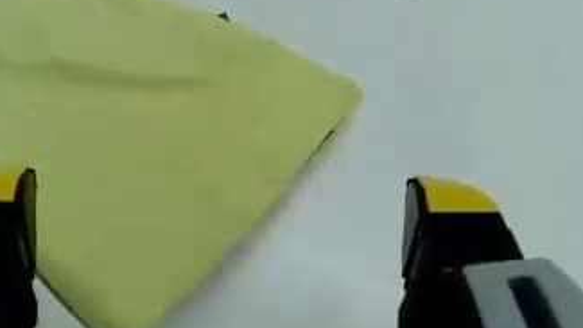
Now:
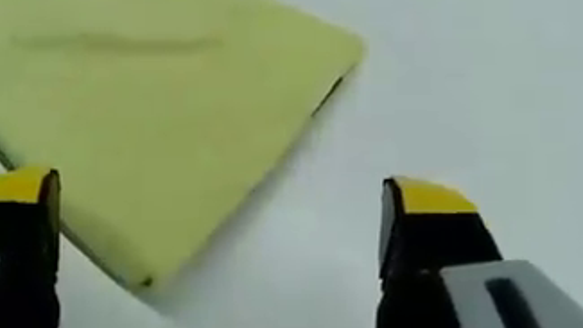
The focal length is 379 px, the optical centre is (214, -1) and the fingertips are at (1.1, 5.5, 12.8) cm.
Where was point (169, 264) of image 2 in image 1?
[140, 321]
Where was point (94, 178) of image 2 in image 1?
[70, 225]
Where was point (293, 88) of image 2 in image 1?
[281, 138]
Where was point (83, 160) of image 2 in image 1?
[61, 204]
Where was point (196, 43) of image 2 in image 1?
[184, 81]
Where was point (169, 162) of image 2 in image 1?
[147, 214]
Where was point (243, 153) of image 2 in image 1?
[224, 209]
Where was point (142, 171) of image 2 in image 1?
[120, 222]
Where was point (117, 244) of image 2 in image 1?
[90, 300]
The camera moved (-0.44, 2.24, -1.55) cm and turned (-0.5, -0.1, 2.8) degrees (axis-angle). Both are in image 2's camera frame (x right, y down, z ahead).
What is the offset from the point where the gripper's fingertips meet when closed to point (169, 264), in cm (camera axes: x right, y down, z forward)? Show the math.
Same point in image 1: (140, 321)
Lens distortion: too large to triangulate
Depth ≈ 13.7 cm
Right of the camera ≈ -2.0 cm
Down from the camera ≈ 11.7 cm
From the fingertips = (right, down, depth) - fingertips = (-2.0, 11.7, 13.7) - (1.1, 5.5, 12.8) = (-3.1, 6.2, 0.9) cm
Would the fingertips close on that exact spot? no
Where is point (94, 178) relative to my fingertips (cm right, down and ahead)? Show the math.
Same point in image 1: (70, 225)
Lens distortion: too large to triangulate
Depth ≈ 17.9 cm
Right of the camera ≈ -6.4 cm
Down from the camera ≈ 9.5 cm
From the fingertips = (right, down, depth) - fingertips = (-6.4, 9.5, 17.9) - (1.1, 5.5, 12.8) = (-7.5, 4.0, 5.1) cm
Would the fingertips close on that exact spot? no
